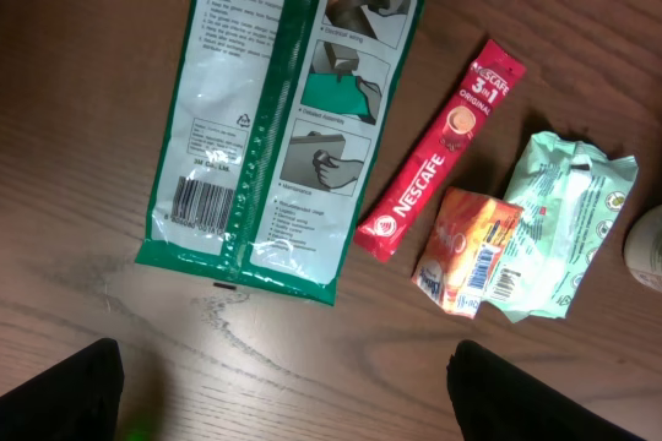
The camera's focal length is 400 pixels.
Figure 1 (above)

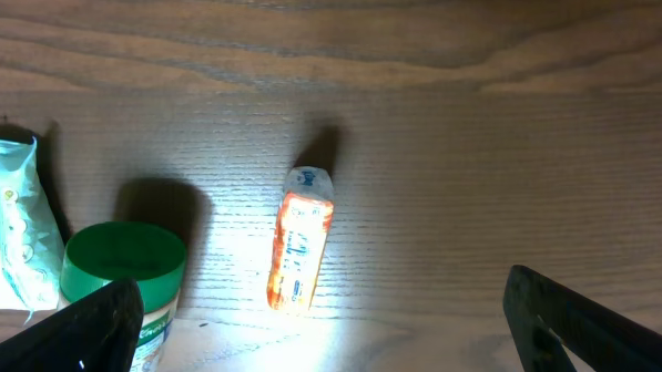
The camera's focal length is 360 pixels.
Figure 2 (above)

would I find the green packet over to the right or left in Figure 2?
Left
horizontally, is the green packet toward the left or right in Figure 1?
Right
